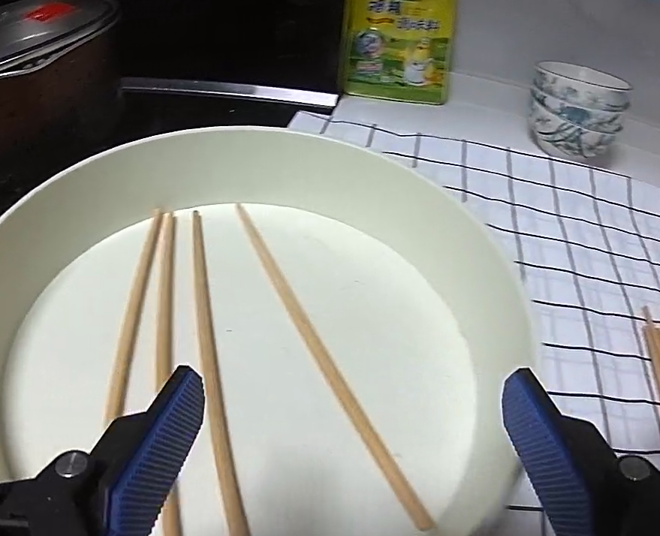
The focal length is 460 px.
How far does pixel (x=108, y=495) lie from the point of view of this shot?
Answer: Estimated at 2.7 inches.
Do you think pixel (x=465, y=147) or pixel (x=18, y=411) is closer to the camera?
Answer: The nearer one is pixel (x=18, y=411).
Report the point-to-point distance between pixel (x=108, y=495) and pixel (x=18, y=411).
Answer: Looks like 7.2 inches.
